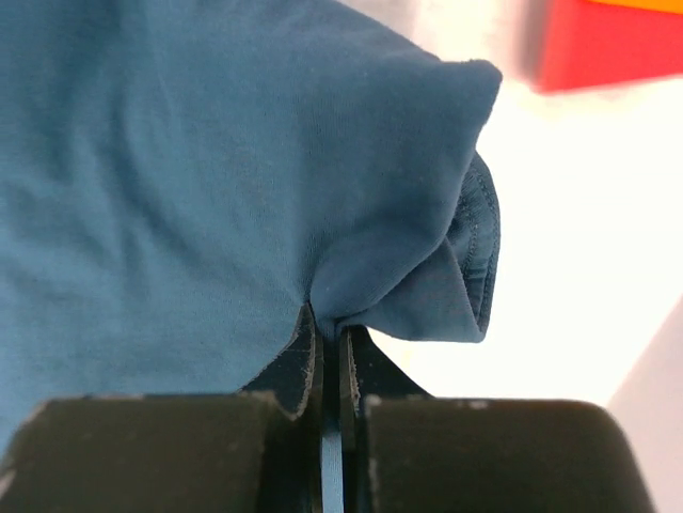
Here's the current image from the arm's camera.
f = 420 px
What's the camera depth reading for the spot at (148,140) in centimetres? 14.6
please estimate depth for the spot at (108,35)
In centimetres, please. 13.1
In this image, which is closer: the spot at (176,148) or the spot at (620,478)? spot at (620,478)
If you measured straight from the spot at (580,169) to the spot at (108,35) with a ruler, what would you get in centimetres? 20.0
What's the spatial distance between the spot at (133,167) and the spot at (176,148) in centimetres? 1.9
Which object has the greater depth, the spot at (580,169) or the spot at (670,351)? spot at (670,351)
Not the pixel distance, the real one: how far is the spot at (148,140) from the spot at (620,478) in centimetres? 15.6
